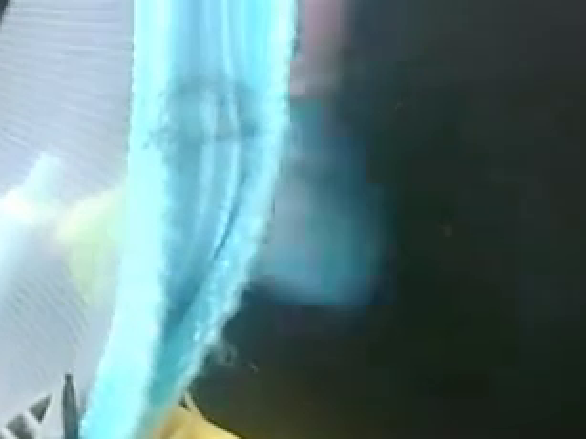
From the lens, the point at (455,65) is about 18 in away.
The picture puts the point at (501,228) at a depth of 15 in.
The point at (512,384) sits 12 in from the camera.
